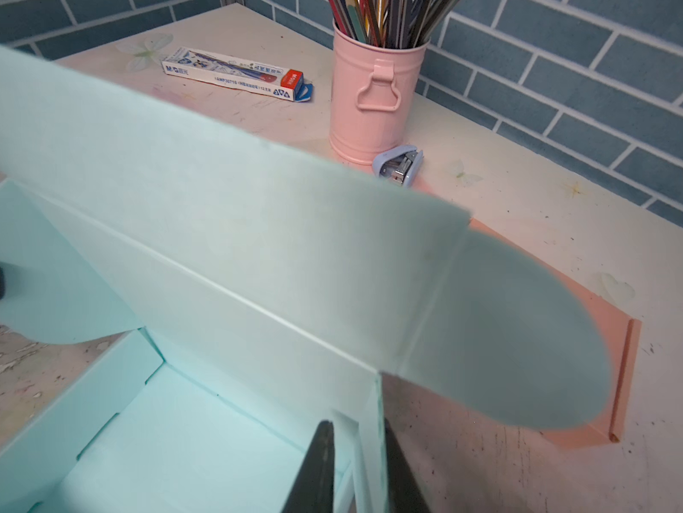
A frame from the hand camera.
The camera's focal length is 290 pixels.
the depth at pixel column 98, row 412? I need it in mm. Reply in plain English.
The camera sees pixel column 98, row 412 at a depth of 173mm.

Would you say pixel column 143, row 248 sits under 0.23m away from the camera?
yes

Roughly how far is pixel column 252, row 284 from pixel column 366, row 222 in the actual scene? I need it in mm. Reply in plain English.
The segment joining pixel column 252, row 284 and pixel column 366, row 222 has a length of 40mm.

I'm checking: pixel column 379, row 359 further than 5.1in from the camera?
no

